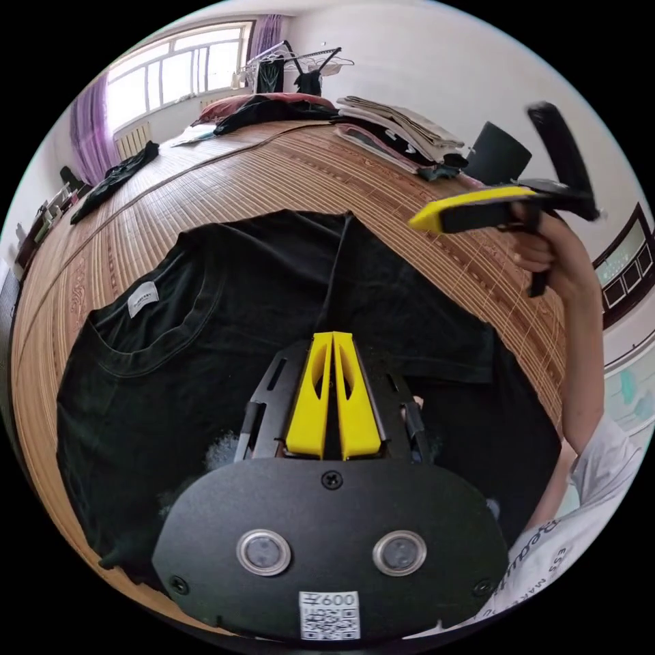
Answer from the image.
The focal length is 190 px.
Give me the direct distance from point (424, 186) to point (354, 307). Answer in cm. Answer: 45.7
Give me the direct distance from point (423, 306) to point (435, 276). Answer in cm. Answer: 9.5
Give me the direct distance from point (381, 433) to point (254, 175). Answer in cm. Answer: 53.7
